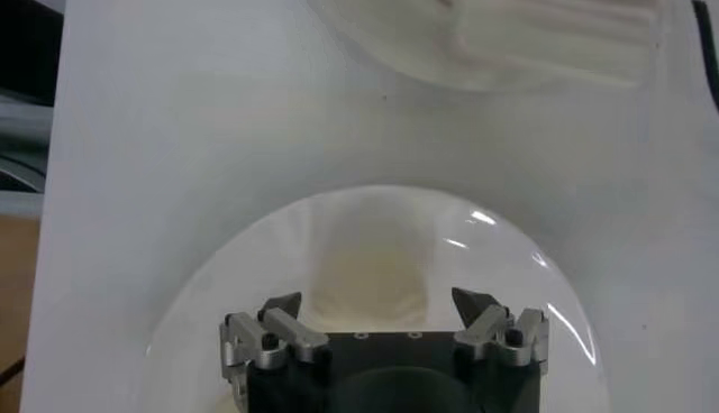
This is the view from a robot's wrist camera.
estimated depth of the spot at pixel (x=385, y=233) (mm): 252
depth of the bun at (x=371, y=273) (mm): 254
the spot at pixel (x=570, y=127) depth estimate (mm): 291
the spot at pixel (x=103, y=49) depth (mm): 245
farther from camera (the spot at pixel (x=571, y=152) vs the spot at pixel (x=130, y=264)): spot at pixel (x=571, y=152)
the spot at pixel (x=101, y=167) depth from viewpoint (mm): 241
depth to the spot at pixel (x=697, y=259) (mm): 304
